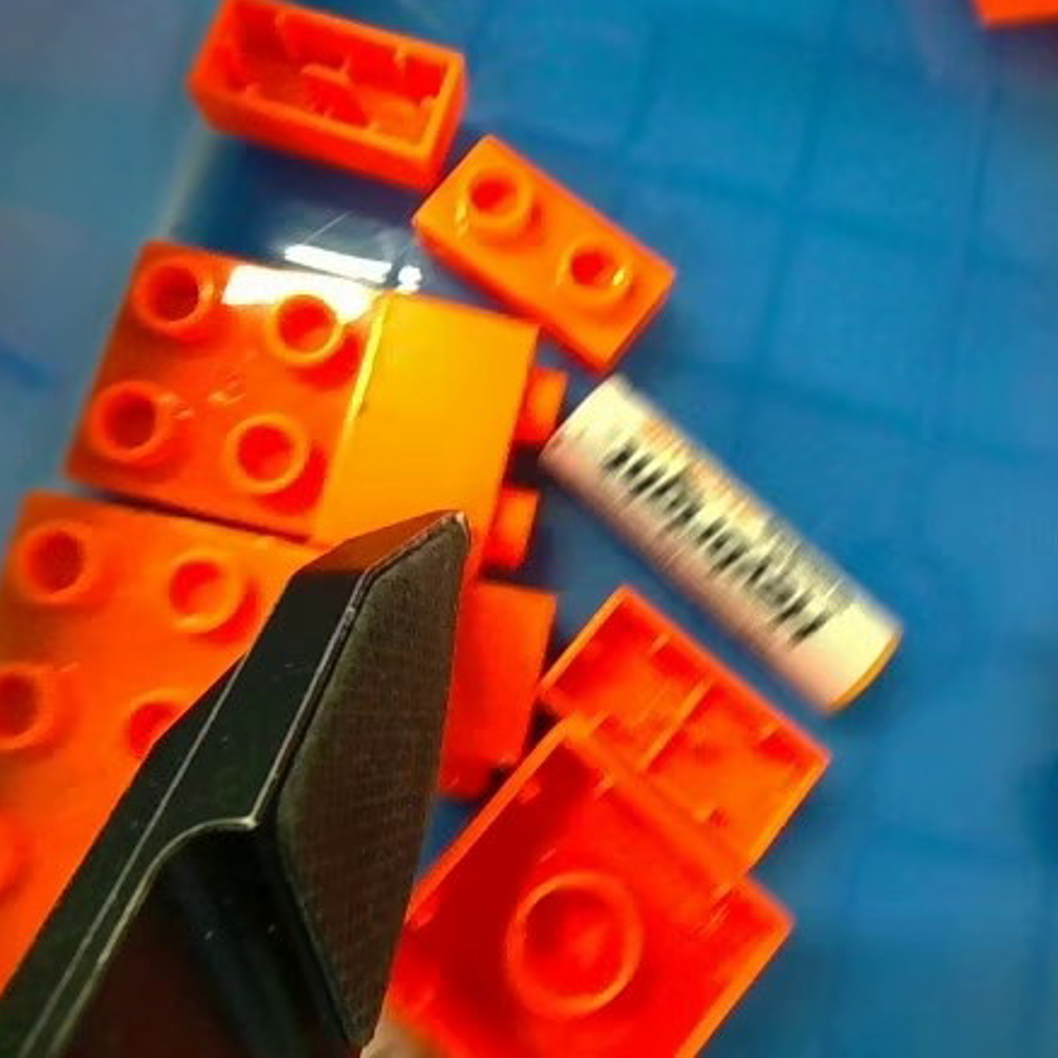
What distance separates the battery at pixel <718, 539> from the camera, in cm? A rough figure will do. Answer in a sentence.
Relative to the camera, the battery at pixel <718, 539> sits at a depth of 12 cm.
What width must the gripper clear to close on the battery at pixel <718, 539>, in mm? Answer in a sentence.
The battery at pixel <718, 539> is approximately 15 mm in width.
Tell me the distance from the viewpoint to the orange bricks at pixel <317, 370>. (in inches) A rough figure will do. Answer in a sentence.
Seen from the camera, the orange bricks at pixel <317, 370> lies at a depth of 4 in.
